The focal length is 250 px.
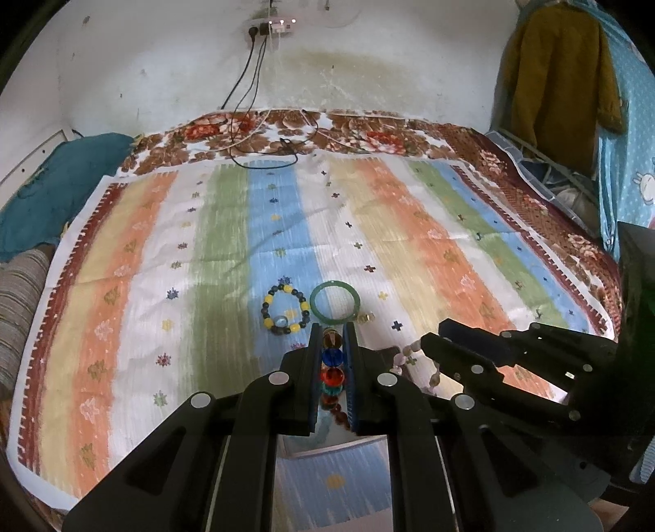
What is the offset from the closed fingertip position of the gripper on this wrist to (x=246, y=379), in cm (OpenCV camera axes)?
(-10.4, 9.8, 14.4)

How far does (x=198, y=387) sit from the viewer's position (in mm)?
252

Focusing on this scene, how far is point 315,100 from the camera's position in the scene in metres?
0.843

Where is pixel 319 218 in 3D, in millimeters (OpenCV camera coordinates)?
(-26, -105, 501)

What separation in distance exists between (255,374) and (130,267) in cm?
32.0

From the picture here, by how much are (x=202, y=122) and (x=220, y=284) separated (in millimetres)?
776

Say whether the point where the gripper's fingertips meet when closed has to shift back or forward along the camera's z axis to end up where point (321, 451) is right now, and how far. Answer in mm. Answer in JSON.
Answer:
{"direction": "forward", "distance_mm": 95}

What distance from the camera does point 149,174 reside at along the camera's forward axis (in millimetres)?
586

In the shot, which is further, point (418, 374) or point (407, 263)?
point (407, 263)

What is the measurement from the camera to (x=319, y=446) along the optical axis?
0.230 metres

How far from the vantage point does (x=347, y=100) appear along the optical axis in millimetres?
868

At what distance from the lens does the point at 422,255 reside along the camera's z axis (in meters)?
0.463

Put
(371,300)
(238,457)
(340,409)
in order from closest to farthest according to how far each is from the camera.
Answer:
(238,457), (340,409), (371,300)

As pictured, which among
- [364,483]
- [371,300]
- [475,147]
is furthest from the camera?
[475,147]

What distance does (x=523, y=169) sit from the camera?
89.3cm

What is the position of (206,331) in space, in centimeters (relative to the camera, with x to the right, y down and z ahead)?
(-17.3, 8.5, 31.0)

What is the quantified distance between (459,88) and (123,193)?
143.8cm

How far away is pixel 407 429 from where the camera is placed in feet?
0.184

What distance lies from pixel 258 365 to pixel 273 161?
22.94 inches

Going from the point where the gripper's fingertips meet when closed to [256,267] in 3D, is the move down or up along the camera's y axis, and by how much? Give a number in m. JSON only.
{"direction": "up", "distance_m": 0.040}

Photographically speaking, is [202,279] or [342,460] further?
[202,279]

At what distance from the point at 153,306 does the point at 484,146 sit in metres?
1.350

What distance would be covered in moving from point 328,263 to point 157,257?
0.320 metres

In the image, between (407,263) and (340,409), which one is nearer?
(340,409)

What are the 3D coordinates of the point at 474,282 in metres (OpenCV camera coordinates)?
(0.279, 0.024, 0.438)

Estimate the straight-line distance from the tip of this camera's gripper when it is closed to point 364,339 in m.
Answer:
0.219

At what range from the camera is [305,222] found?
48.6cm
